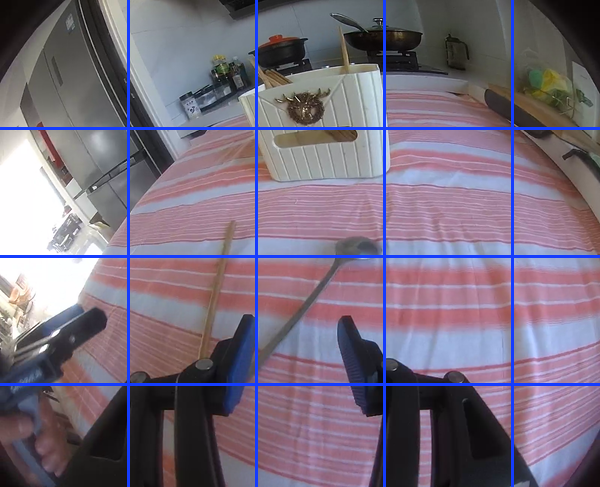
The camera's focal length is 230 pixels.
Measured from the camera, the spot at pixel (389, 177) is 0.240 metres away.
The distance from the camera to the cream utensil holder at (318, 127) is 0.214 metres.
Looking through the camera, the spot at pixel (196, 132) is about 0.722 metres away.
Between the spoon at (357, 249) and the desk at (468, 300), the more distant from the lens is the spoon.
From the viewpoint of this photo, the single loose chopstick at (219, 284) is 0.208 metres away.
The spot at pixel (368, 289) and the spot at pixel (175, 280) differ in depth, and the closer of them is the spot at pixel (368, 289).
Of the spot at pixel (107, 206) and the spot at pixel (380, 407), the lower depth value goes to the spot at pixel (380, 407).
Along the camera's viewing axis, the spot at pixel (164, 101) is 0.614 metres out.
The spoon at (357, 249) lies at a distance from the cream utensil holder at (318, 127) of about 0.137 metres.
